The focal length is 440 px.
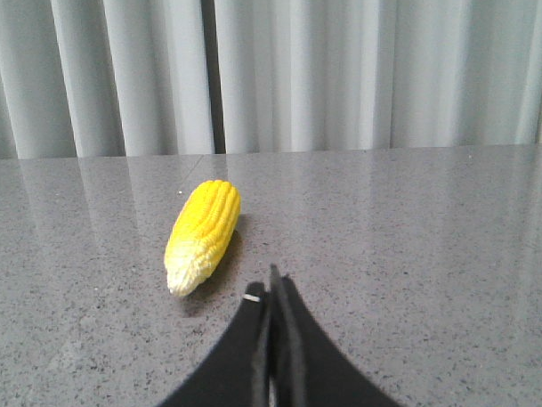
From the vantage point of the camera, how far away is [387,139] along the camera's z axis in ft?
2.441

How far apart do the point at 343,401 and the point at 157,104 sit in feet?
2.453

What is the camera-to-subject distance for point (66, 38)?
68.8 centimetres

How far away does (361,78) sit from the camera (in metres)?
0.697

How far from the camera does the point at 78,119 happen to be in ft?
2.404

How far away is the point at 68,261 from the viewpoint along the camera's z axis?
38.8cm

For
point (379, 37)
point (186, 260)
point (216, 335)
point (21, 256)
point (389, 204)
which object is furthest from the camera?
point (379, 37)

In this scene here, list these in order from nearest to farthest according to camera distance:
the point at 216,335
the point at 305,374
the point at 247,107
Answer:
1. the point at 305,374
2. the point at 216,335
3. the point at 247,107

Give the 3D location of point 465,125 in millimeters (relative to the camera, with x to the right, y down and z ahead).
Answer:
(320, -130, 731)

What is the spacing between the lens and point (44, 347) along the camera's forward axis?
27.8 centimetres

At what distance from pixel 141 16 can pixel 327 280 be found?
1.862 ft

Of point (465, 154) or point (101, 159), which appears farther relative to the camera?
point (101, 159)

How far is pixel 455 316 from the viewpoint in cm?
29.4

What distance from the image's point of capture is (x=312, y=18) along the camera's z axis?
2.175 ft

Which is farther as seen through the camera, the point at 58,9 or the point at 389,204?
the point at 58,9

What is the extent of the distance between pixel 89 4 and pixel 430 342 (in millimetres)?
698

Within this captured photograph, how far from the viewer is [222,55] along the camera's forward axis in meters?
0.698

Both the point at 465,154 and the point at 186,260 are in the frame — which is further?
the point at 465,154

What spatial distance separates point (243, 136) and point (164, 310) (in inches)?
18.70

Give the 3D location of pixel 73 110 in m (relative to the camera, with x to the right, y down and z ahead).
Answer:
(-0.329, -0.154, 0.728)

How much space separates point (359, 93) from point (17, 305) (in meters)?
0.566

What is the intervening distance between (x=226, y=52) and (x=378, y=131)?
0.915 feet

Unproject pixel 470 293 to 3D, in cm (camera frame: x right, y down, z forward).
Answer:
(14.2, 6.4, 31.9)
